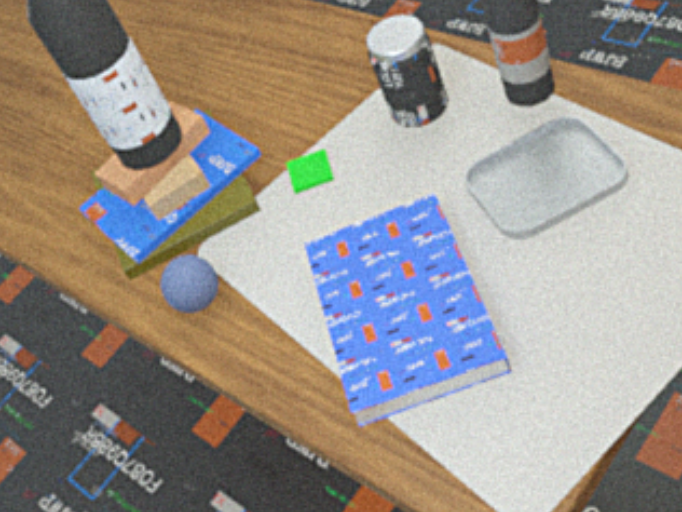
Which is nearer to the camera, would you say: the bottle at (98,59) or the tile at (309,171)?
The bottle.
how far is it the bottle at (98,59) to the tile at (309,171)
307 millimetres.
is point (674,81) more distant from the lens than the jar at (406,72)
Yes.
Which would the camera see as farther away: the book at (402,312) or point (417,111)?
Point (417,111).
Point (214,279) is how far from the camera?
1154 millimetres.
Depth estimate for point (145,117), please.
1166 millimetres.
